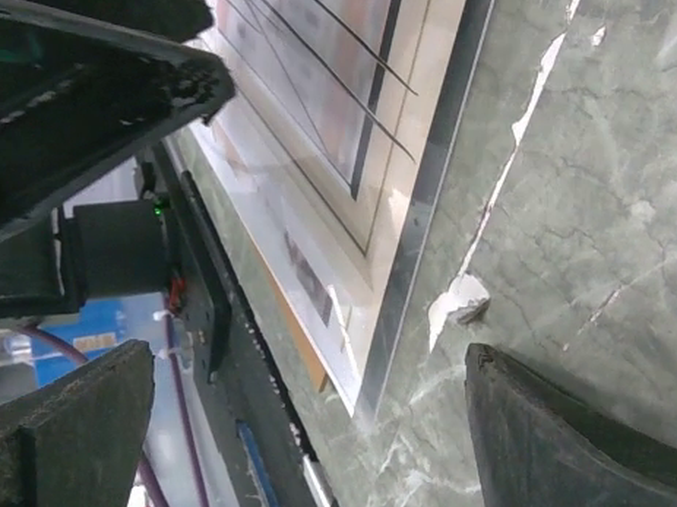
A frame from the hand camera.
Measured from the camera, the spot at pixel column 280, row 200 is 26.2 cm away.
From the camera's viewpoint, the farther of the spot at pixel column 104, row 405 and the spot at pixel column 313, row 325 is the spot at pixel column 313, row 325.
Measured point to point, the spot at pixel column 117, row 218 and the spot at pixel column 297, row 415 are 19.3 cm apart.
The range from the camera to the spot at pixel column 297, row 415 is 28.4 cm.
